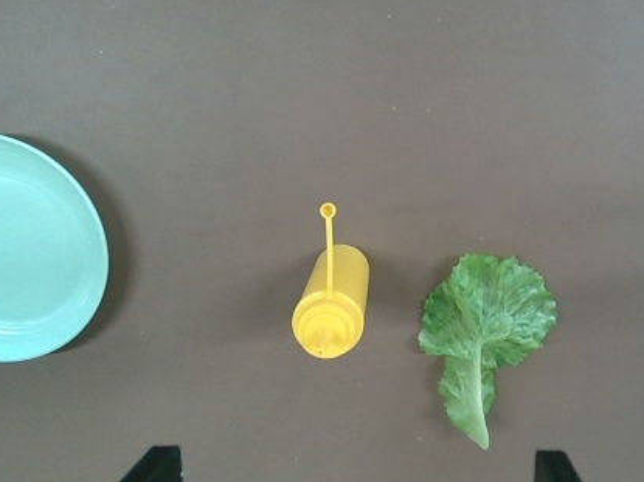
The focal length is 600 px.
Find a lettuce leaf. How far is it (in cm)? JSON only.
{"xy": [488, 316], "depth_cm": 53.0}
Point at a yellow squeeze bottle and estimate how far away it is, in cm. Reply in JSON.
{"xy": [329, 313], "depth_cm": 38.7}
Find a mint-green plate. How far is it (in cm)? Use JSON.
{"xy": [5, 244], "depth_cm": 51.7}
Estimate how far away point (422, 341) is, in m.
0.543
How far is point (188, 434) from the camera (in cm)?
56.9
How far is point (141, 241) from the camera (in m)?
0.525
